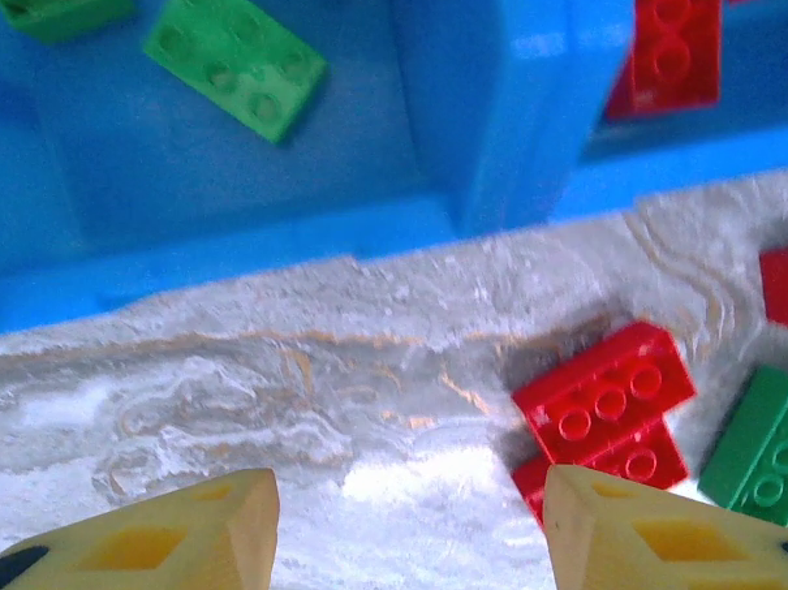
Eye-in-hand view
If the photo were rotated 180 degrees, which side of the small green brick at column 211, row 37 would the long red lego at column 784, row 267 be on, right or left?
left
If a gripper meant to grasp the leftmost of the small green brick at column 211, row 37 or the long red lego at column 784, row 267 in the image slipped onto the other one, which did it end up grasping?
the long red lego
